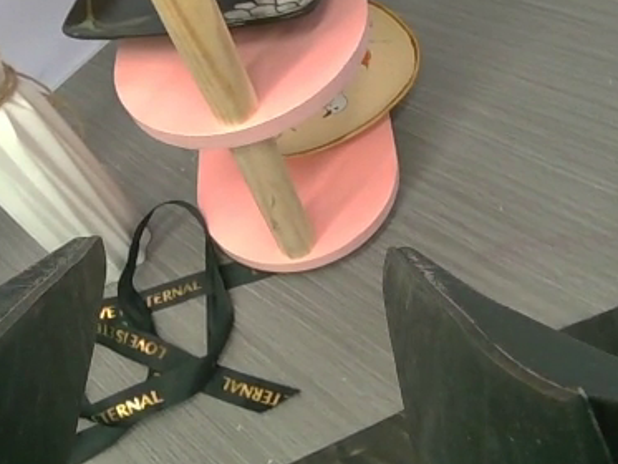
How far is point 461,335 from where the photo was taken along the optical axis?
0.324 feet

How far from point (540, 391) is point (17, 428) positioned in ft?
0.242

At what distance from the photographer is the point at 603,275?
0.481 meters

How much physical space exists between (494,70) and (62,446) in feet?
1.840

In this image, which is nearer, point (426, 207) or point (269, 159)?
point (269, 159)

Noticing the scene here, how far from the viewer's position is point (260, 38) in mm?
412

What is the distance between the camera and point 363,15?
0.404 meters

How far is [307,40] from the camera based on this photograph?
40.1 cm

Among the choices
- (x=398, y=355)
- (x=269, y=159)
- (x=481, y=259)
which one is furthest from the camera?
(x=481, y=259)

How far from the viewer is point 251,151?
0.406 meters

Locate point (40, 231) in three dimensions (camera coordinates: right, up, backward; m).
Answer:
(-0.212, 0.000, -0.498)

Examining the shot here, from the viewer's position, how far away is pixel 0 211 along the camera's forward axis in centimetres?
66.6

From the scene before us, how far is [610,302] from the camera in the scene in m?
0.470

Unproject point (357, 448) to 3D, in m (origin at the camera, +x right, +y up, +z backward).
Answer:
(0.032, -0.147, -0.458)

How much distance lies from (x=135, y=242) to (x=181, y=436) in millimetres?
171

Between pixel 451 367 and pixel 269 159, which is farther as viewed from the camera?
pixel 269 159

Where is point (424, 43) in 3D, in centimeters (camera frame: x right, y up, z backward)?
(11.4, 18.7, -64.2)

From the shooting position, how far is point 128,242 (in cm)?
56.0

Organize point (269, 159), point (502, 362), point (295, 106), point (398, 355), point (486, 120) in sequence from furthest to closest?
point (486, 120) → point (269, 159) → point (295, 106) → point (398, 355) → point (502, 362)

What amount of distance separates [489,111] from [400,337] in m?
0.480

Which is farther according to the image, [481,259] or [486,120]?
[486,120]

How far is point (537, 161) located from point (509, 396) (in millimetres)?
494

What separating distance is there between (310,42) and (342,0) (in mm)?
39
